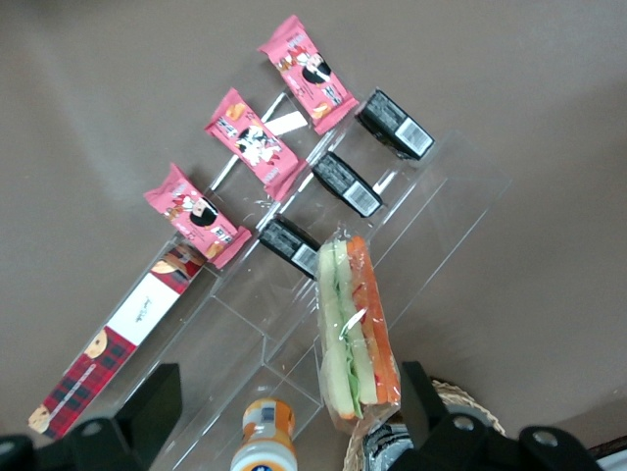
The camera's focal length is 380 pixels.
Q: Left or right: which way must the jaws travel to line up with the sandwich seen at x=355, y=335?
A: right
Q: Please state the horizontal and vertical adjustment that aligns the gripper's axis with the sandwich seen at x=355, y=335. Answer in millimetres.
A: 38 right / 42 down
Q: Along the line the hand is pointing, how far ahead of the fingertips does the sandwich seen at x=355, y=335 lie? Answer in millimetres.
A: 137
